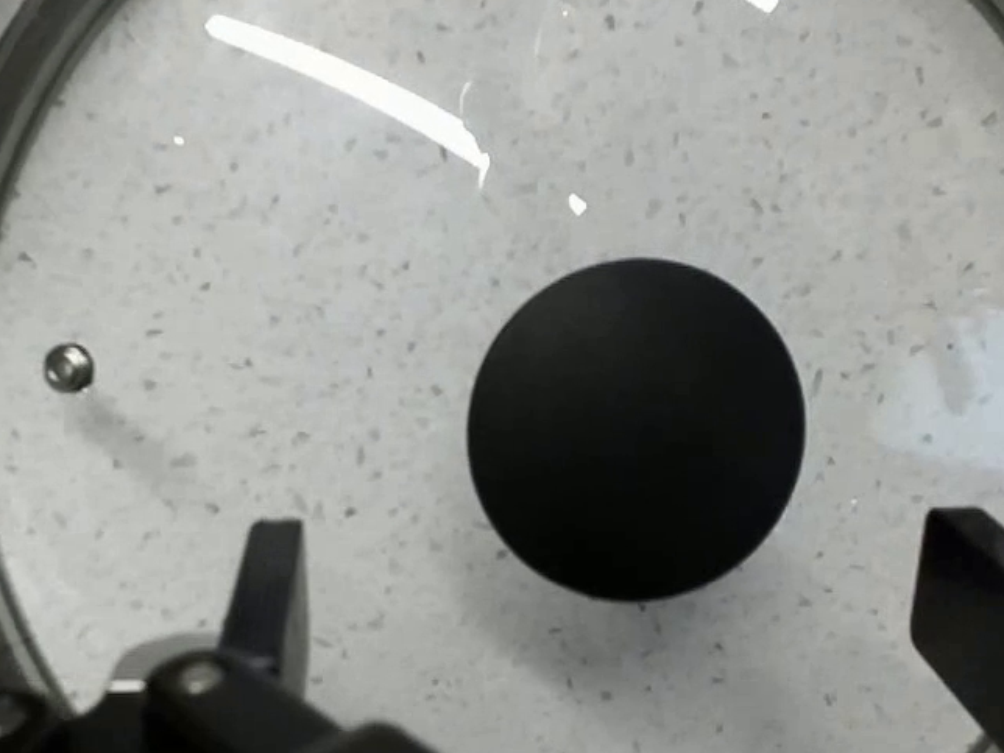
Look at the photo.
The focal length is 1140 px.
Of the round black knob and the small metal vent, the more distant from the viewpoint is the small metal vent.
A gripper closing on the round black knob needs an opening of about 6 cm.
